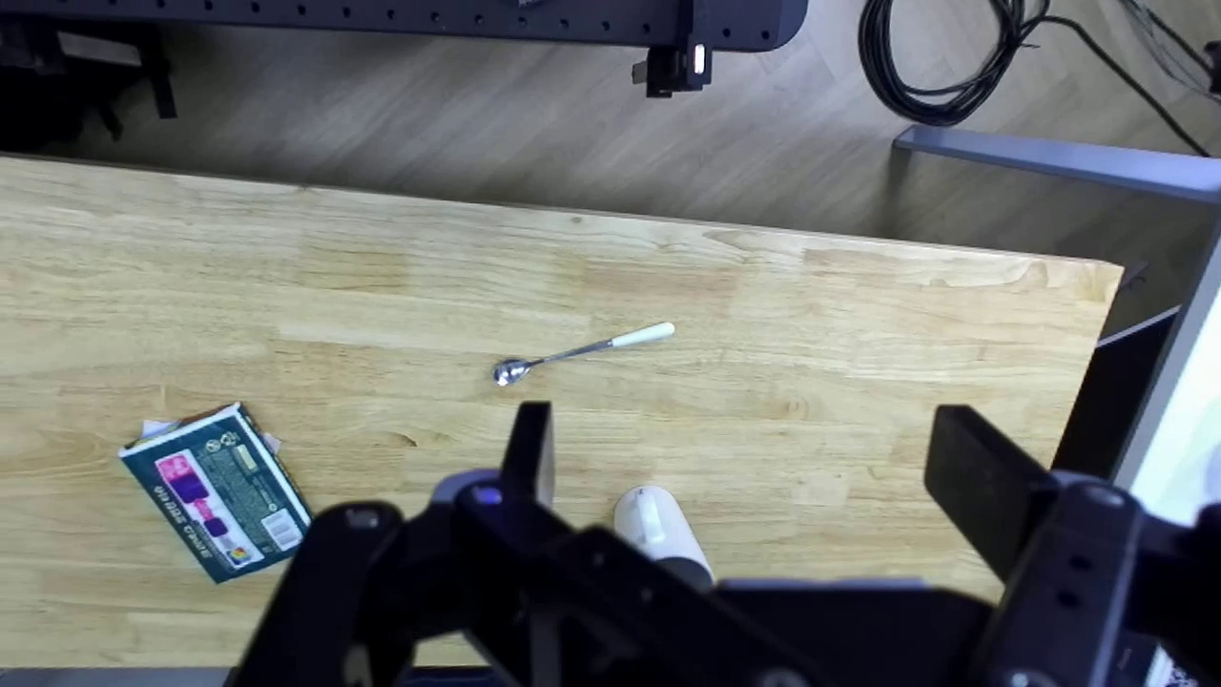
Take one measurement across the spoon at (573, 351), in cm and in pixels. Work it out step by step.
Real size ≈ 17.6 cm
Edges: (492, 376), (670, 323)
Size in pixels = √((670 − 492)² + (376 − 323)²) = 186 px
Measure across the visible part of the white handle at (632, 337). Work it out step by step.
Real size ≈ 6.3 cm
Edges: (610, 343), (674, 327)
Size in pixels = √((674 − 610)² + (343 − 327)²) = 66 px
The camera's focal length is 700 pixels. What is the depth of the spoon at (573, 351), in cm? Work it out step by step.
Depth = focal length × real size / size in pixels = 700 × 17.6 / 186 = 66.2 cm
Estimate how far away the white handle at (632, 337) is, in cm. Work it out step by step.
Depth = focal length × real size / size in pixels = 700 × 6.3 / 66 = 66.8 cm
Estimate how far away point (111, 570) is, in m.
0.693
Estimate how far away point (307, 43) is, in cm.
117.6
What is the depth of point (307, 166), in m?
1.246
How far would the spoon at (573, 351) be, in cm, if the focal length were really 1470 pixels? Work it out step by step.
Depth = focal length × real size / size in pixels = 1470 × 17.6 / 186 = 139.1 cm
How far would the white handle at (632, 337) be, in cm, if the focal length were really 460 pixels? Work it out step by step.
Depth = focal length × real size / size in pixels = 460 × 6.3 / 66 = 43.9 cm
